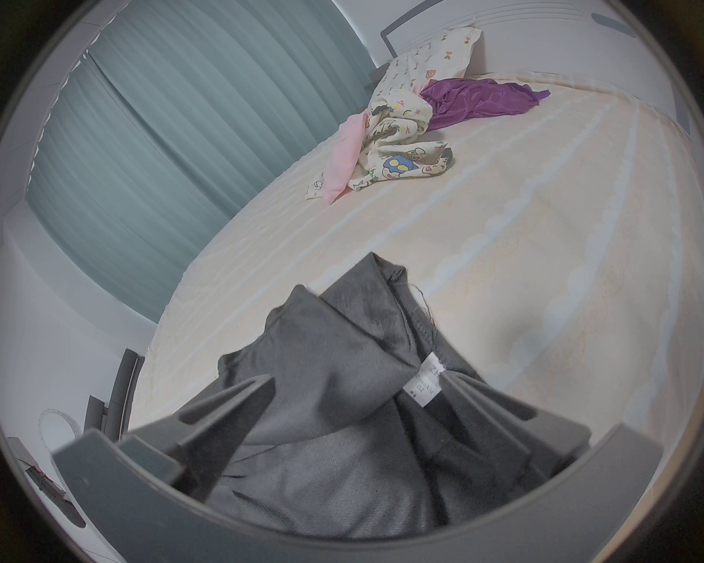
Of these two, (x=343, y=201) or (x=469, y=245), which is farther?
(x=343, y=201)

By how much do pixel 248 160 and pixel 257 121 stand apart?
0.960 ft

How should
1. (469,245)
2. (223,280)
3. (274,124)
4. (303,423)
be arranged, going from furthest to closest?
1. (274,124)
2. (223,280)
3. (469,245)
4. (303,423)

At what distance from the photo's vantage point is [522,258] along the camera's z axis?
10.4 centimetres

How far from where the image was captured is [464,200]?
6.32 inches

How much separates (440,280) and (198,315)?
1.661 ft

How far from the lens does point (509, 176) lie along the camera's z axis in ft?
0.472

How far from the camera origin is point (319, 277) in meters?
0.204

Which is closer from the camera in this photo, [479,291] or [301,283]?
[479,291]

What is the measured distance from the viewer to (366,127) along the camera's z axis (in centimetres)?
24.7

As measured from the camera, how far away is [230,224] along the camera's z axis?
0.921 m

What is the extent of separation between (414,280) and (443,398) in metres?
0.085

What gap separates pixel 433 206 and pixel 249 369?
0.813 feet

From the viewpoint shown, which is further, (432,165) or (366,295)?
(432,165)

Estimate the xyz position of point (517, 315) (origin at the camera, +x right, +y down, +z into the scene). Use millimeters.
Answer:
(99, 20, 90)

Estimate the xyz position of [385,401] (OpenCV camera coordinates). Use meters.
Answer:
(0.019, 0.068, 0.097)

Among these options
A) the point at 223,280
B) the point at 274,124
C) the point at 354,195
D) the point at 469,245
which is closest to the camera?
the point at 469,245

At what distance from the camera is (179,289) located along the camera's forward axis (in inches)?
32.59

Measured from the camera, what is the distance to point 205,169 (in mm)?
1050

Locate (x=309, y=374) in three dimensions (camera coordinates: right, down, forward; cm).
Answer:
(-3.2, 7.0, 13.4)

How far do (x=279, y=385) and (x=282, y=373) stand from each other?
0.010 meters

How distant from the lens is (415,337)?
0.372 ft

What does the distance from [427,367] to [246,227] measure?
26.18 inches
